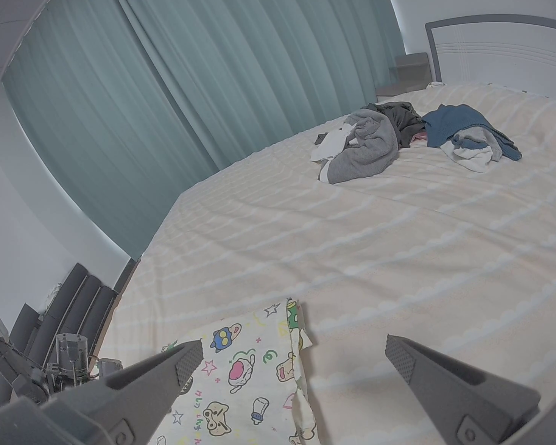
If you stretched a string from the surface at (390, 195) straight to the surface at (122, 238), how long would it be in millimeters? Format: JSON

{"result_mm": 2560}

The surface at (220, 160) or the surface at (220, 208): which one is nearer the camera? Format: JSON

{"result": "surface at (220, 208)"}

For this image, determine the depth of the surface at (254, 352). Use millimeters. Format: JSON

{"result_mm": 228}

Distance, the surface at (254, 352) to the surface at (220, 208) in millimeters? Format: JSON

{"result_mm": 599}

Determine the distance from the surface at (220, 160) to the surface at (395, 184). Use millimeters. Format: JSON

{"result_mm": 1358}

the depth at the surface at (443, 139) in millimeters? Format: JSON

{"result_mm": 426}

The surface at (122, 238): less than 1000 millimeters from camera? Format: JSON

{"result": false}

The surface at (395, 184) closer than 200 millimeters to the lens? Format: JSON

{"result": false}

